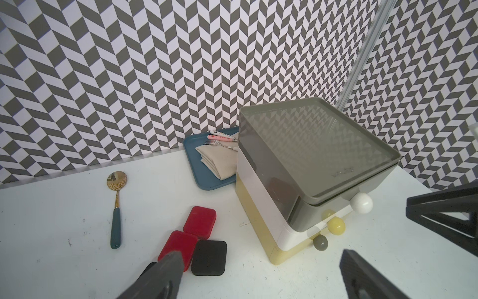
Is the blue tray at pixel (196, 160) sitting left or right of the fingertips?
Left.
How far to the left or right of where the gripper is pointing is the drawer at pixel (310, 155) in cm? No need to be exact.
Right by 9 centimetres.
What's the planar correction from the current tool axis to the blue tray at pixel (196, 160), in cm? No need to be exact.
Left by 16 centimetres and down by 14 centimetres.
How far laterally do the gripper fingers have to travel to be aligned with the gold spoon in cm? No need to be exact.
Left by 32 centimetres.
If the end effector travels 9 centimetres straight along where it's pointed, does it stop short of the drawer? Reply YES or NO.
YES.
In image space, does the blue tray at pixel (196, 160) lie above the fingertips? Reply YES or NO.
YES.
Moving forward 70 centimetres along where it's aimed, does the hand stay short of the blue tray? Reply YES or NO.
NO.
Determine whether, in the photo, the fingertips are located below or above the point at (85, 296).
Above.
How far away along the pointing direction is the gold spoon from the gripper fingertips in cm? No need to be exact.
25 centimetres.
